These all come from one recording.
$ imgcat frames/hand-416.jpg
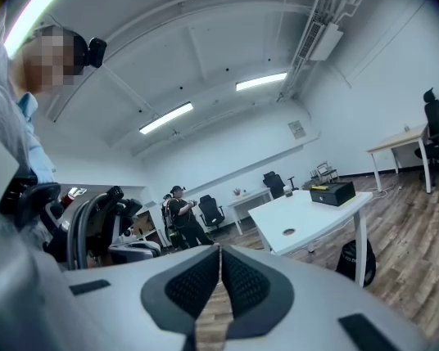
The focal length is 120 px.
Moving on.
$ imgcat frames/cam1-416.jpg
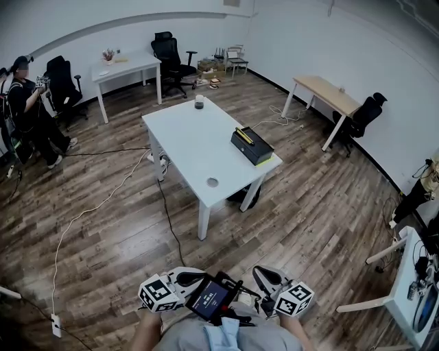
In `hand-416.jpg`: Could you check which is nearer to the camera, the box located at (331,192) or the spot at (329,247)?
box located at (331,192)
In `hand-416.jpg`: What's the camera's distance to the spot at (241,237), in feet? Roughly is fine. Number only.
8
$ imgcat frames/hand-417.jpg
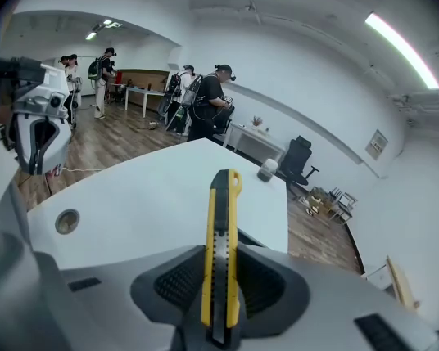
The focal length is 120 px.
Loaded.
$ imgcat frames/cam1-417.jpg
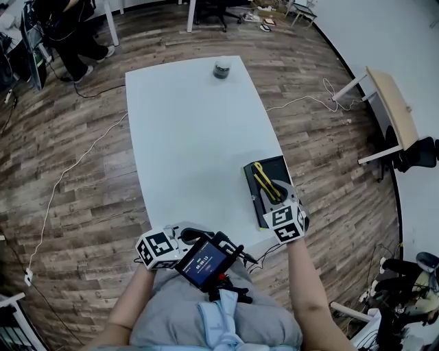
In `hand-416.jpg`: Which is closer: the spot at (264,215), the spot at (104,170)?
spot at (264,215)
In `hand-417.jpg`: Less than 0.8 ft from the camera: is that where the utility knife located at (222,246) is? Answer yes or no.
yes
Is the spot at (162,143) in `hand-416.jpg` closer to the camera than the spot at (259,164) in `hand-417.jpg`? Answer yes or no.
no
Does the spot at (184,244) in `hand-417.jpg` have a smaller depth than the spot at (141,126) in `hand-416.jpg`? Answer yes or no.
yes
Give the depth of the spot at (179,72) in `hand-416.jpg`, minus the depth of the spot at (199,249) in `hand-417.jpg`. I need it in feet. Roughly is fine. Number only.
6
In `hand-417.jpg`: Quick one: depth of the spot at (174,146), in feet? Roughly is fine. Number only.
2
